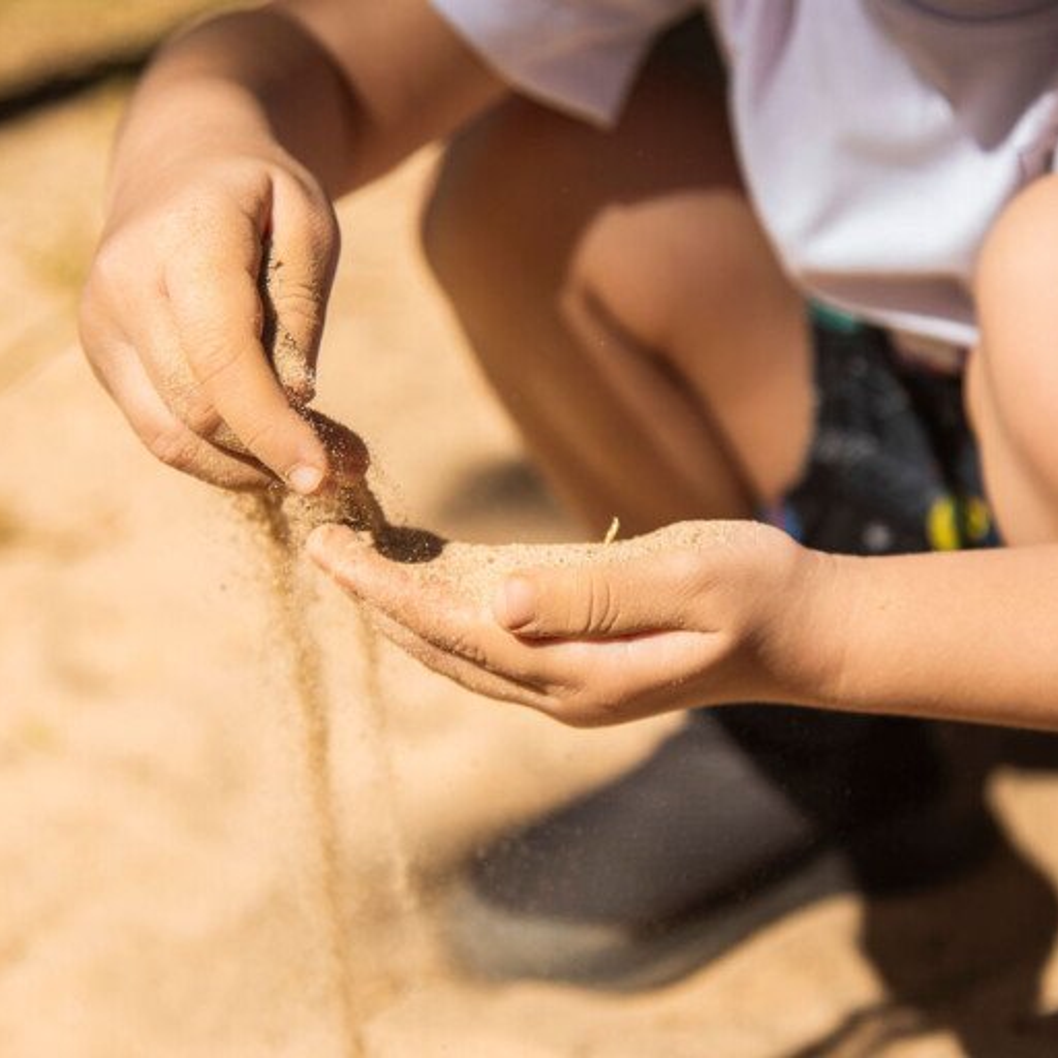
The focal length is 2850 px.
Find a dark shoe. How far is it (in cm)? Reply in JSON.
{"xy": [701, 860], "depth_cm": 82.8}
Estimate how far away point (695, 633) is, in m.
0.62
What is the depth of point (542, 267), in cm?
82.7
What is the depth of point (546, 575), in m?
0.60
